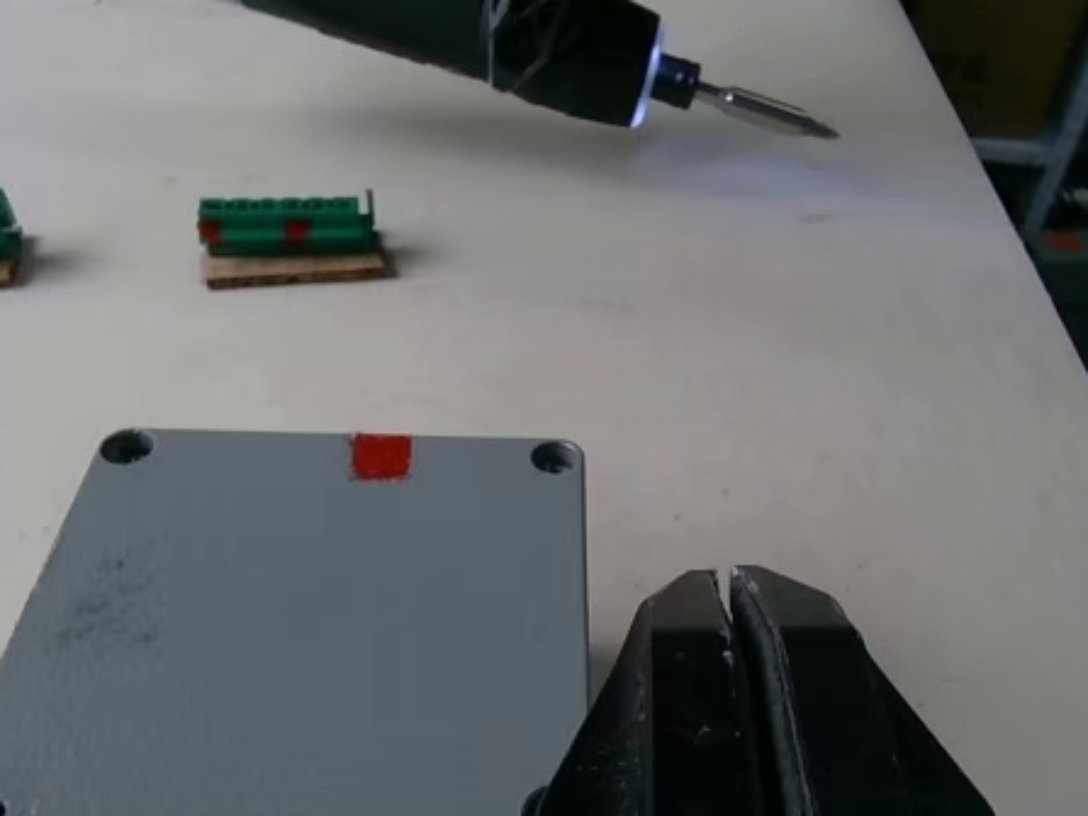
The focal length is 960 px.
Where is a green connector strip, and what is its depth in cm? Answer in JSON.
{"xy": [237, 227], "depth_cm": 25.1}
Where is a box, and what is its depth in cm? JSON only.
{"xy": [285, 690], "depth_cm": 11.7}
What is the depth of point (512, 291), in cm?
26.5
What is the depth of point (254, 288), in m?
0.256
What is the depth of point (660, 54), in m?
0.279
